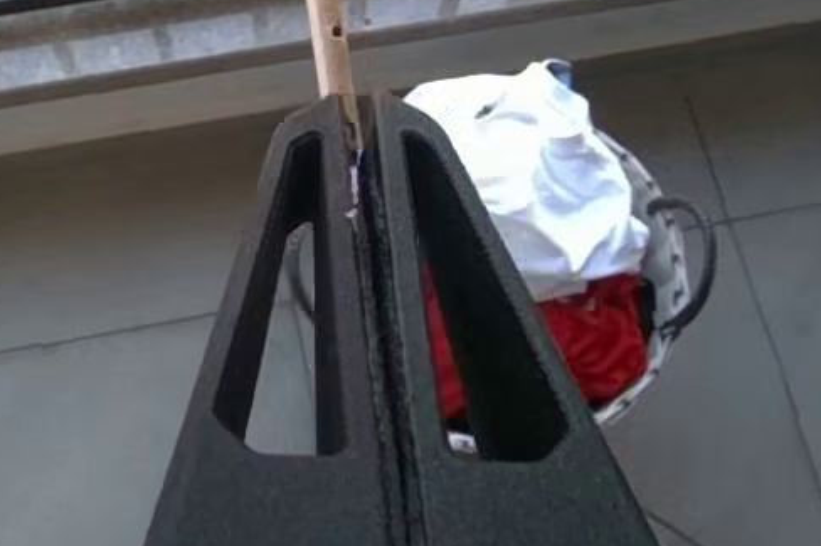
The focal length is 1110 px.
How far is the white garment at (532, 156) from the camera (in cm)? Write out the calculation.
True span ≈ 23.9 cm
Endpoints: (480, 76), (609, 275)
Span in the image = √((609 − 480)² + (275 − 76)²) = 237 px
Distance = focal length × true span / span in the image = 1110 × 23.9 / 237 = 111.9 cm
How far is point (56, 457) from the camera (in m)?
1.39
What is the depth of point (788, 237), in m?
1.45
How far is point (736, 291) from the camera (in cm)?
143.0
